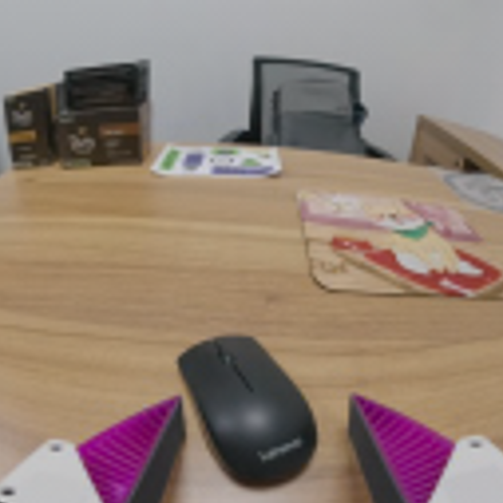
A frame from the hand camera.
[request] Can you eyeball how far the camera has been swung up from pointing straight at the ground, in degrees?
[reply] 55 degrees
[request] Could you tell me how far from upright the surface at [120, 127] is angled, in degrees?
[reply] 3 degrees
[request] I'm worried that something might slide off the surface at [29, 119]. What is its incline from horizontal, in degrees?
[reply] 90 degrees
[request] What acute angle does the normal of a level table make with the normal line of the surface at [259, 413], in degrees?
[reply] 5 degrees
